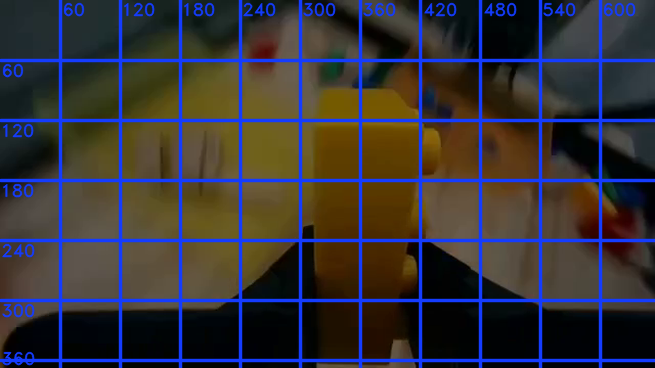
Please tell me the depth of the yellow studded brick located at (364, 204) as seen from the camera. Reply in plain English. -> 6.8 cm.
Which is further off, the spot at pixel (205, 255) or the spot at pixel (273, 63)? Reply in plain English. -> Looks like the spot at pixel (273, 63).
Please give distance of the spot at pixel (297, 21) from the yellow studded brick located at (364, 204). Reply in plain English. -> Straight line: 62.7 cm.
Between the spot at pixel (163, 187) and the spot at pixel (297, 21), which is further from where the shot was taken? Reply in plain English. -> The spot at pixel (297, 21) sits farther back.
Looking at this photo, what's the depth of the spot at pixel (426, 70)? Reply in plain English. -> Around 59.4 cm.
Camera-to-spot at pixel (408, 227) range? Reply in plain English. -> Maybe 7.1 cm.
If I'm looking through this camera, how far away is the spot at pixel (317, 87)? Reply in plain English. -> The spot at pixel (317, 87) sits about 52.2 cm away.
